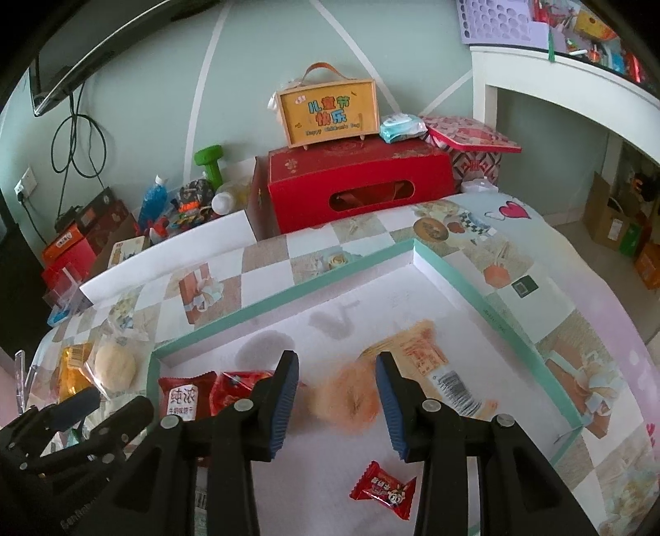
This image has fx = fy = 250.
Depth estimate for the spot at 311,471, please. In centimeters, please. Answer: 14.1 centimeters
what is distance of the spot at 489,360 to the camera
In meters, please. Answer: 0.170 meters
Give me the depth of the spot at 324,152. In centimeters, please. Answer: 44.7 centimeters
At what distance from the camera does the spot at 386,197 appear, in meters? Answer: 0.406 meters
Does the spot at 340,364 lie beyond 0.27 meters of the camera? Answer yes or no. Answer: no
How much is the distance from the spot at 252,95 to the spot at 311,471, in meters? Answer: 0.660 meters
